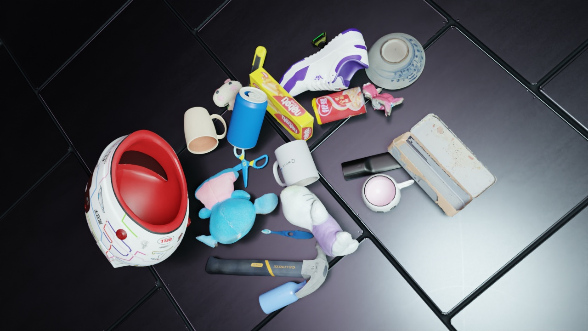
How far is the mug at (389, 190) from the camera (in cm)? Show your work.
Opposite edges: (363, 183), (414, 183)
Real size ≈ 11.5 cm
Size in the image = 414 - 363 = 51 px
Focal length ≈ 420 px
Distance = focal length · real size / size in the image = 420 · 11.5 / 51 = 94.7 cm
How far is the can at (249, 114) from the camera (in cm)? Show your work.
Opposite edges: (254, 87), (239, 148)
Real size ≈ 15.7 cm
Size in the image = √((254 - 239)² + (148 - 87)²) = 63 px
Distance = focal length · real size / size in the image = 420 · 15.7 / 63 = 104.7 cm
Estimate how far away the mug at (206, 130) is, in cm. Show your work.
Opposite edges: (201, 106), (201, 154)
Real size ≈ 12.6 cm
Size in the image = 154 - 106 = 48 px
Distance = focal length · real size / size in the image = 420 · 12.6 / 48 = 110.2 cm
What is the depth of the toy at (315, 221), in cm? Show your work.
Opposite edges: (283, 189), (348, 254)
Real size ≈ 21.2 cm
Size in the image = √((348 - 283)² + (254 - 189)²) = 92 px
Distance = focal length · real size / size in the image = 420 · 21.2 / 92 = 96.8 cm
